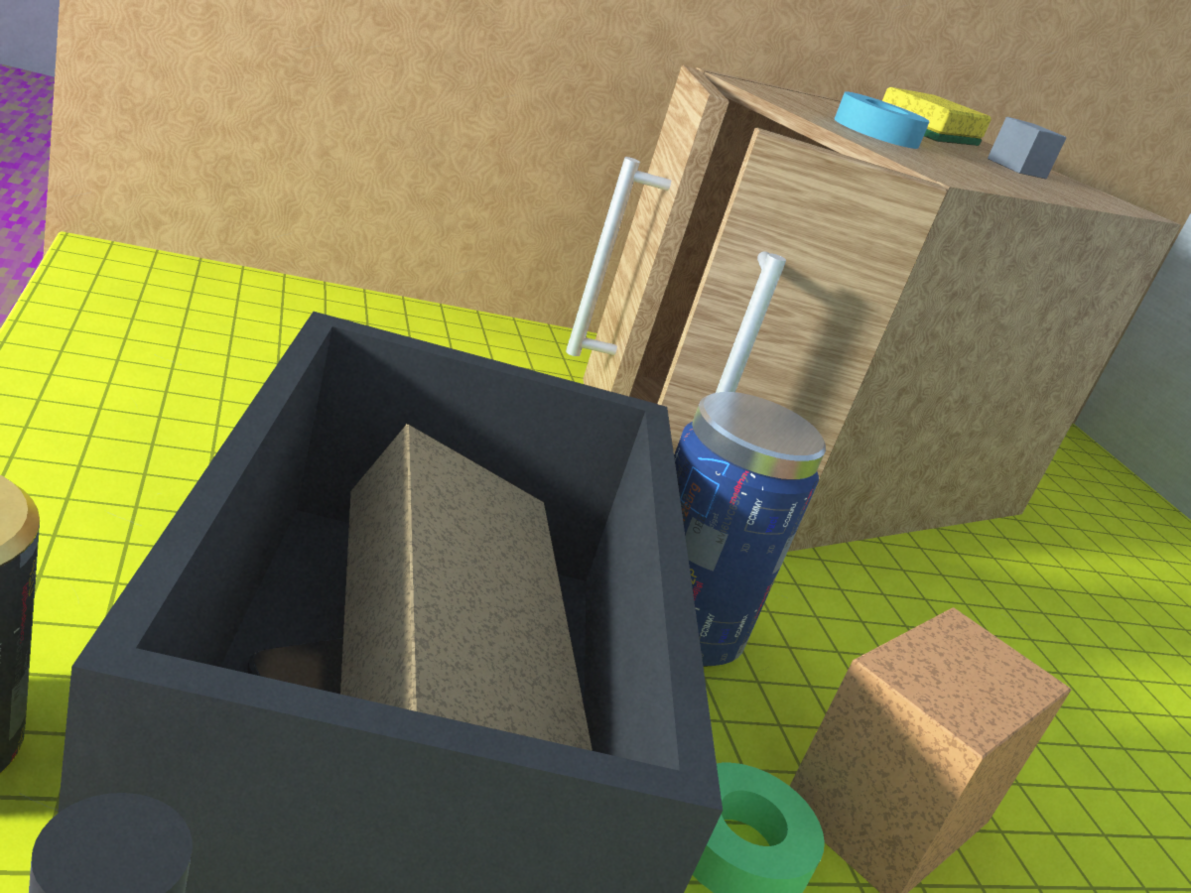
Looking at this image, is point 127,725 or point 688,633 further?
point 688,633

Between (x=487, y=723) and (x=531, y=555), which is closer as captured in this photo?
(x=487, y=723)

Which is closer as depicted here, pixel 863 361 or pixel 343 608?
pixel 343 608

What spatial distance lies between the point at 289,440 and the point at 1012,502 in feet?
2.087

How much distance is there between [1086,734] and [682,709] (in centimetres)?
40.1

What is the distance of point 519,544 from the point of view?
0.532 metres

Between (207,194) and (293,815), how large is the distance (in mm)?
667

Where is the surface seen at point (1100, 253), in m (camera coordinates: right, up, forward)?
(0.362, 0.138, 0.775)

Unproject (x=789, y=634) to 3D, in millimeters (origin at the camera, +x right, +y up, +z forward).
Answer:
(119, -115, 663)

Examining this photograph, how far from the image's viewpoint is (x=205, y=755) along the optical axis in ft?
1.079

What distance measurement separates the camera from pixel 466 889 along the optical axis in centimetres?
35.5

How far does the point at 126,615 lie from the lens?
1.109 ft

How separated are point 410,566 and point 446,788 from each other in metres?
0.135

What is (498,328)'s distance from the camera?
37.78 inches

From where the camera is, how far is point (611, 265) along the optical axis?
99.0 centimetres

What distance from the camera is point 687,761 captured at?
354 mm

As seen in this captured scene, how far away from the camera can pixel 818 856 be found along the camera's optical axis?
0.477 m
